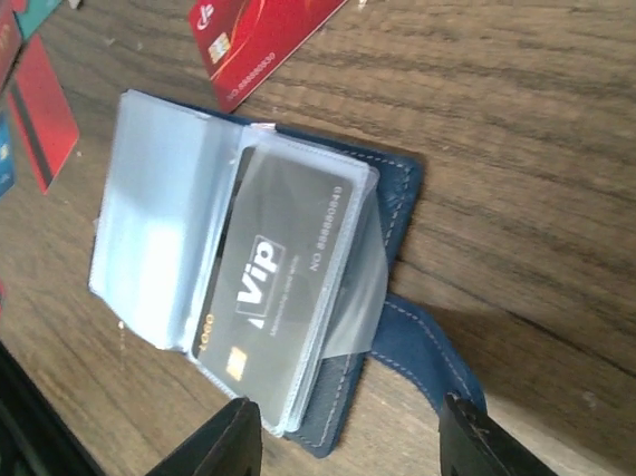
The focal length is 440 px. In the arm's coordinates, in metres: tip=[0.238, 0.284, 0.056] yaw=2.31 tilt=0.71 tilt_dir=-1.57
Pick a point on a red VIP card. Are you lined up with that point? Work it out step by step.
Red VIP card: pixel (247, 38)
Spot straight below the gripper: (420, 387)
Gap right in the picture ~ -0.071 m
Gap up in the picture ~ 0.124 m
Picture right, in the arm's axes = (cos(yaw), sin(yaw)) = (cos(2.31), sin(2.31)) = (-0.674, 0.739)
Picture up, in the arm's axes = (-sin(yaw), cos(yaw)) = (-0.739, -0.674)
Move = gap right * picture right + gap up * picture up = -0.071 * (-0.674, 0.739) + 0.124 * (-0.739, -0.674) = (-0.044, -0.136) m
Goal = tip + move = (0.238, 0.284) + (-0.044, -0.136) = (0.194, 0.148) m
Length of the move = sqrt((-0.044)**2 + (-0.136)**2) = 0.143 m
Lined up (within 0.02 m)? 0.143 >= 0.02, so no
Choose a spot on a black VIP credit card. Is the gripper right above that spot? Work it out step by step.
Black VIP credit card: pixel (283, 225)
Spot straight below the gripper: (420, 387)
Gap right in the picture ~ -0.045 m
Gap up in the picture ~ 0.049 m
Picture right, in the arm's axes = (cos(yaw), sin(yaw)) = (cos(2.31), sin(2.31)) = (-0.674, 0.739)
Picture up, in the arm's axes = (-sin(yaw), cos(yaw)) = (-0.739, -0.674)
Move = gap right * picture right + gap up * picture up = -0.045 * (-0.674, 0.739) + 0.049 * (-0.739, -0.674) = (-0.006, -0.066) m
Goal = tip + move = (0.238, 0.284) + (-0.006, -0.066) = (0.232, 0.218) m
Length of the move = sqrt((-0.006)**2 + (-0.066)**2) = 0.066 m
Lined up (within 0.02 m)? 0.066 >= 0.02, so no
